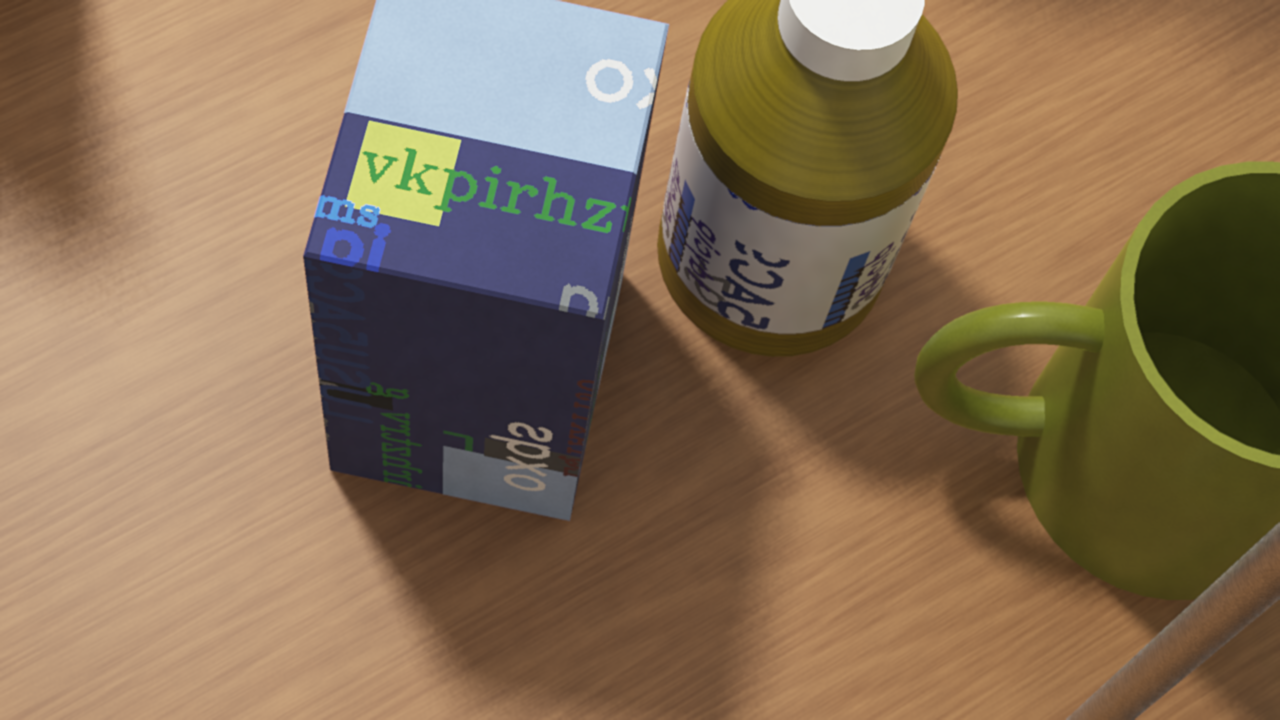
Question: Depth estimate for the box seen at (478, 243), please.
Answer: about 17.0 inches

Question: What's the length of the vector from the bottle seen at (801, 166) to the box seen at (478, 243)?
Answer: about 3.4 inches

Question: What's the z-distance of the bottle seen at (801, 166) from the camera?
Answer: about 18.9 inches

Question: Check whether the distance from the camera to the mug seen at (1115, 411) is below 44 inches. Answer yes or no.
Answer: yes

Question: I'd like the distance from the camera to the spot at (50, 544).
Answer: about 20.7 inches

